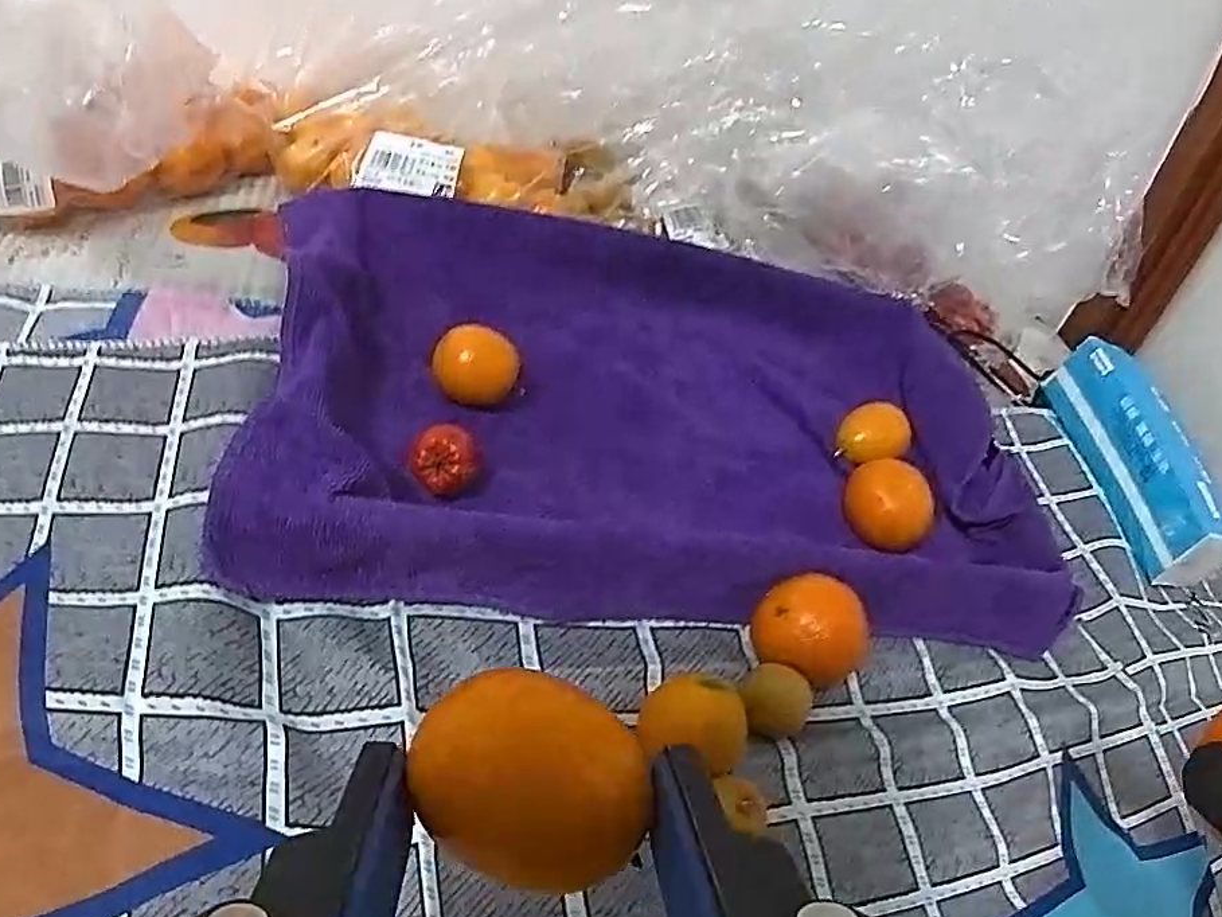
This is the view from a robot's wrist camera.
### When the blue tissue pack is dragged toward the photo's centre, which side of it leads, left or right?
left

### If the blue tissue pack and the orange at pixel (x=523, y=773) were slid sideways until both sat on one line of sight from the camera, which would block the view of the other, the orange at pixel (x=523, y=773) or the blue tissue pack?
the orange

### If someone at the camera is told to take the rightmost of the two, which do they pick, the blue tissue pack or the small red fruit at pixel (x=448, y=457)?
the blue tissue pack

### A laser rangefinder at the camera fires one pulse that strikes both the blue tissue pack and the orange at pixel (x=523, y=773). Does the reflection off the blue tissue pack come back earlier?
no

